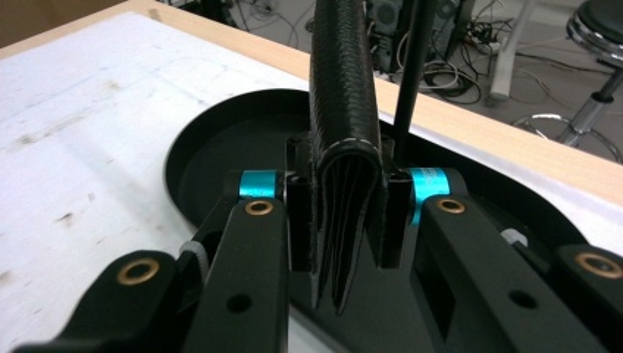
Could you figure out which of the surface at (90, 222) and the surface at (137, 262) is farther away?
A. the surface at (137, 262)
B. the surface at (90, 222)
B
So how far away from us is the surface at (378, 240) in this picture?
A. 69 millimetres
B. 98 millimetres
B
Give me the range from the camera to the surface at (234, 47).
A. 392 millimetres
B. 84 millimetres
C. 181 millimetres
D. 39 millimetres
A
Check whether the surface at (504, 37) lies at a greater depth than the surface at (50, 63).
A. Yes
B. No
A
